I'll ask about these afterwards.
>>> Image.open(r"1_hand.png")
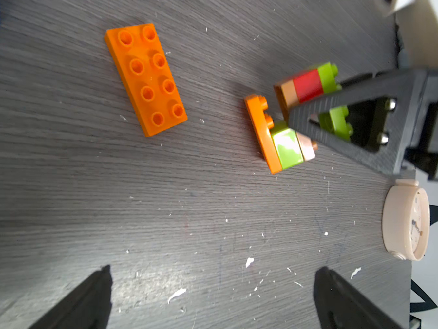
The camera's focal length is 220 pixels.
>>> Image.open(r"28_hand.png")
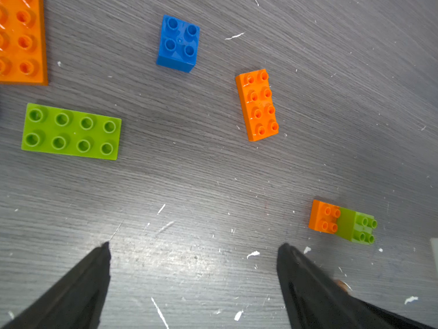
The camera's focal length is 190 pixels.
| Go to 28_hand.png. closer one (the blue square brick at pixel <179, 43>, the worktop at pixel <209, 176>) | the blue square brick |
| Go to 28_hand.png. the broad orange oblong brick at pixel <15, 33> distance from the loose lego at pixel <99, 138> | 0.09 m |
